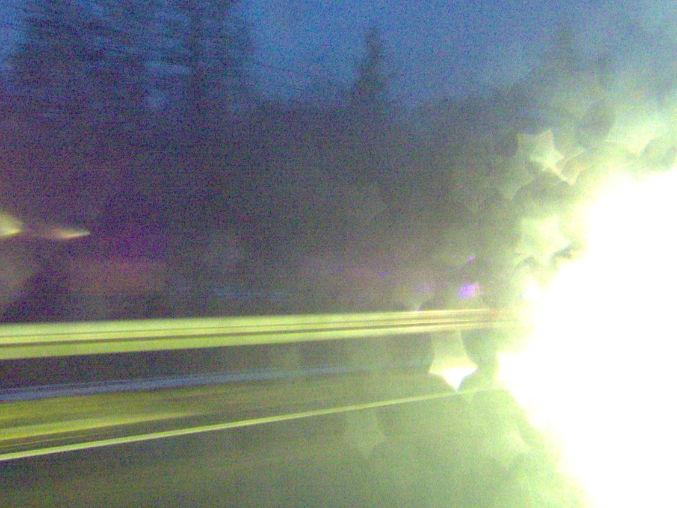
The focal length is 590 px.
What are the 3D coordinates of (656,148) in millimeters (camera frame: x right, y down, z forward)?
(26197, -8365, 52152)

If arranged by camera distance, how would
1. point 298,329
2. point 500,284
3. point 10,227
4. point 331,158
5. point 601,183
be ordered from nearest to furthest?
point 298,329
point 10,227
point 500,284
point 331,158
point 601,183

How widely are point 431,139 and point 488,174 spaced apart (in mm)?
4357

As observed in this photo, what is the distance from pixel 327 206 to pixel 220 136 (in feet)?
30.7

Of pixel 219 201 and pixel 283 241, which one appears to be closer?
pixel 283 241

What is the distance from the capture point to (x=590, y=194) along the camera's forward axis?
144ft

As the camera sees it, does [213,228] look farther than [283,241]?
Yes

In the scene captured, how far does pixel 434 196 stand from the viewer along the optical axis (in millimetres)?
40026

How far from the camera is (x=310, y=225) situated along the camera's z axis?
42238 mm

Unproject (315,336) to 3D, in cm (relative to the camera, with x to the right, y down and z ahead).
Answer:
(-27, 93, 693)

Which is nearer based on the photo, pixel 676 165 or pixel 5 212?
pixel 5 212

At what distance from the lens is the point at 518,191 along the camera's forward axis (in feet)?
158

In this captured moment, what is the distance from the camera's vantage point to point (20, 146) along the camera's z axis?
3103 cm

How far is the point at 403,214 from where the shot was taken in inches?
1822

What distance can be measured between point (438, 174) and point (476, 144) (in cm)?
309

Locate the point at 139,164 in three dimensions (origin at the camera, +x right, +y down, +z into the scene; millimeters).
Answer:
(-14107, -6103, 40821)

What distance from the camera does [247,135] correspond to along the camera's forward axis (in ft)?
141

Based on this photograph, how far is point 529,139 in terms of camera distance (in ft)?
167

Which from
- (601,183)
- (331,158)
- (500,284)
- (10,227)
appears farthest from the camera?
(601,183)

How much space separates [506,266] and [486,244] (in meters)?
5.34

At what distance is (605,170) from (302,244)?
21.3 metres

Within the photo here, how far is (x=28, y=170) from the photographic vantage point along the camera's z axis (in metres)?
31.6

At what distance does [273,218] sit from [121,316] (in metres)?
34.8
